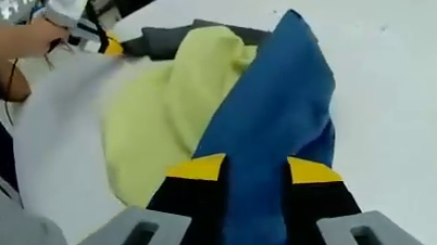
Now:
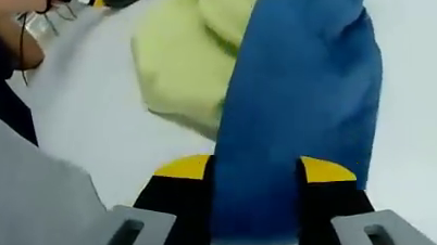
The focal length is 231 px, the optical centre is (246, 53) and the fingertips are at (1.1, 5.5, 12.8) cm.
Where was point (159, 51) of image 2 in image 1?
[126, 139]
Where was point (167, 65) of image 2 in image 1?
[130, 158]
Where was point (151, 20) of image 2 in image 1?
[127, 97]
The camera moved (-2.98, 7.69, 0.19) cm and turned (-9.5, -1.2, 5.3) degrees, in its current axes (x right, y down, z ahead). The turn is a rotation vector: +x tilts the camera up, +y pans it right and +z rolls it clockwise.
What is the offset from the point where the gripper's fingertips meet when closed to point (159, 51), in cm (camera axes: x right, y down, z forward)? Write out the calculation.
Match in image 1: (126, 139)
Lens distortion: too large to triangulate
Depth ≈ 24.7 cm
Right of the camera ≈ -9.8 cm
Down from the camera ≈ -0.2 cm
From the fingertips = (right, down, depth) - fingertips = (-9.8, -0.2, 24.7) - (1.1, 5.5, 12.8) = (-10.9, -5.7, 11.9) cm
Between the fingers? no
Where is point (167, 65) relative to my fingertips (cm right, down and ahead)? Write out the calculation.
Match in image 1: (130, 158)
Lens distortion: too large to triangulate
Depth ≈ 23.2 cm
Right of the camera ≈ -8.2 cm
Down from the camera ≈ 1.3 cm
From the fingertips = (right, down, depth) - fingertips = (-8.2, 1.3, 23.2) - (1.1, 5.5, 12.8) = (-9.3, -4.2, 10.4) cm
Between the fingers? no
